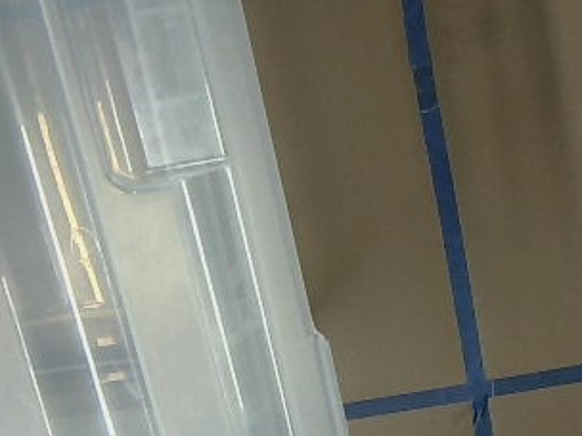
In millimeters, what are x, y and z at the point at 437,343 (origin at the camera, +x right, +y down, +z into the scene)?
(78, 67, 472)

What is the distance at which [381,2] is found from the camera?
0.432m

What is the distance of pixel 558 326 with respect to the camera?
0.461 metres

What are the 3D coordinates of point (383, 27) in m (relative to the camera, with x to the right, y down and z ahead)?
(0.045, -0.094, 0.435)

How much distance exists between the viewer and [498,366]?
471 millimetres

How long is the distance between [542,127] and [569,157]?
0.021m

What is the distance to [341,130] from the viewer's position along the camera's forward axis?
0.450 meters

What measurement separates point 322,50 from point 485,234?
0.125m

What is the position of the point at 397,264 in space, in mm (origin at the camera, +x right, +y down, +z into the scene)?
(55, 25, 464)

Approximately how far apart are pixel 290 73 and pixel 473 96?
0.092 meters

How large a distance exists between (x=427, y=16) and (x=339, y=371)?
194mm

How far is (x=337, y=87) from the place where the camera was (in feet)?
1.461

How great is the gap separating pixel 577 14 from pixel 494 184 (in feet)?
0.307

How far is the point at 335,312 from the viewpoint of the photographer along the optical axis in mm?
475

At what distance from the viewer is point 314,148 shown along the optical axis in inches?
17.89

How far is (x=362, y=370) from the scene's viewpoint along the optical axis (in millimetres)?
481

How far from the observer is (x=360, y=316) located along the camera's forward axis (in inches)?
18.64

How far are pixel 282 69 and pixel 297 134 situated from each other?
0.033 meters
